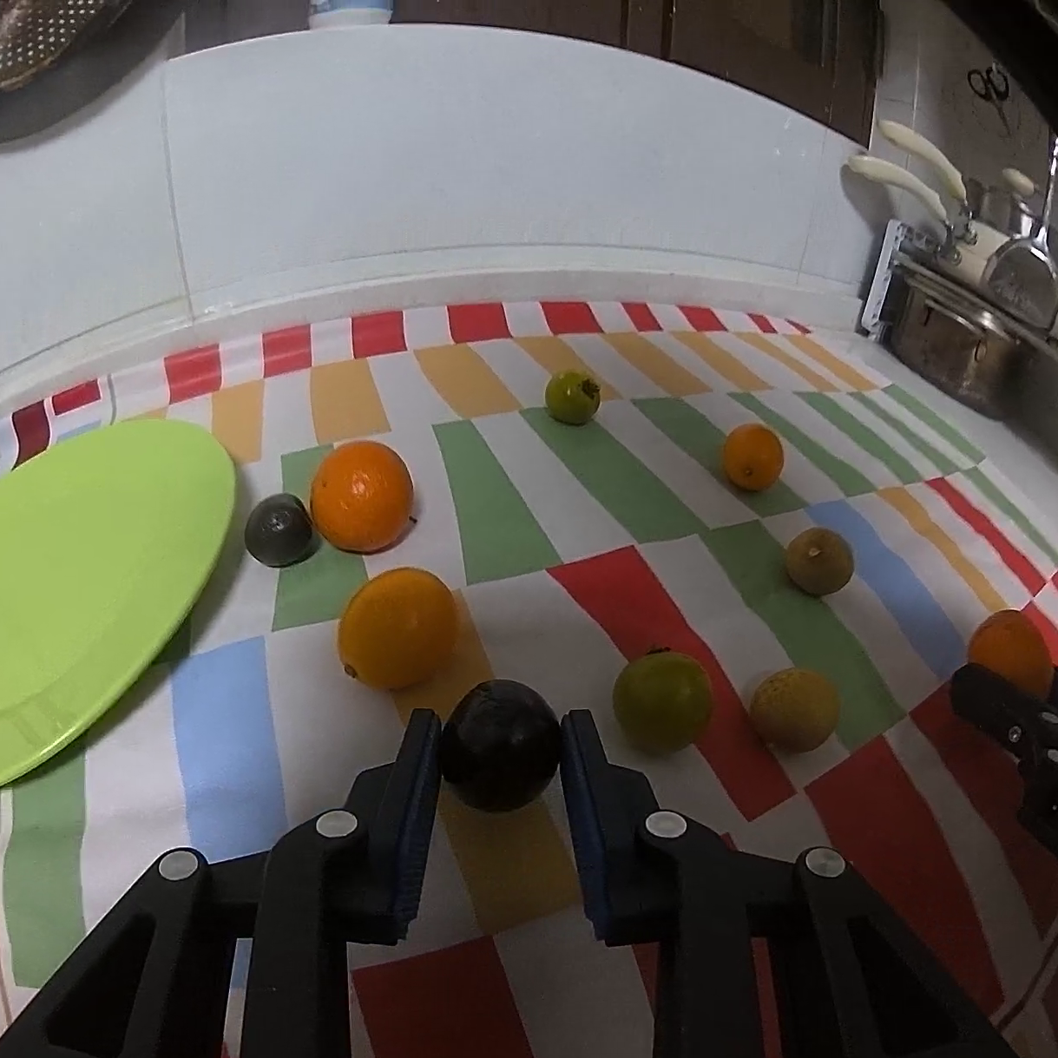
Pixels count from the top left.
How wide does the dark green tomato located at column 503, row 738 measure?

1.0 inches.

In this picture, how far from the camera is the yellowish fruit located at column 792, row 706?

5.2 inches.

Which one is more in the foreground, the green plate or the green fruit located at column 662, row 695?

The green fruit.

